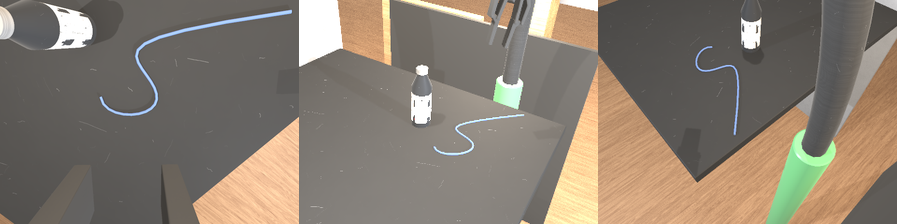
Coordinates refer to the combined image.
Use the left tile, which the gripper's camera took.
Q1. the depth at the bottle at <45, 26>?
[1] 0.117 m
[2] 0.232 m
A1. 2

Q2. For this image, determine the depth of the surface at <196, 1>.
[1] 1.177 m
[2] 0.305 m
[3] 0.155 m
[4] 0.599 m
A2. 2

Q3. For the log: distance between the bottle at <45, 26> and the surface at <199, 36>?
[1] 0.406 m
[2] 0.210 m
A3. 2

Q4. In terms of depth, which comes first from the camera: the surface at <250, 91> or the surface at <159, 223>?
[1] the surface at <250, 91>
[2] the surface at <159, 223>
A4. 1

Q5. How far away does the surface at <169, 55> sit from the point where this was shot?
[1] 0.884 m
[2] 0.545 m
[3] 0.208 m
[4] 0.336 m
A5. 4

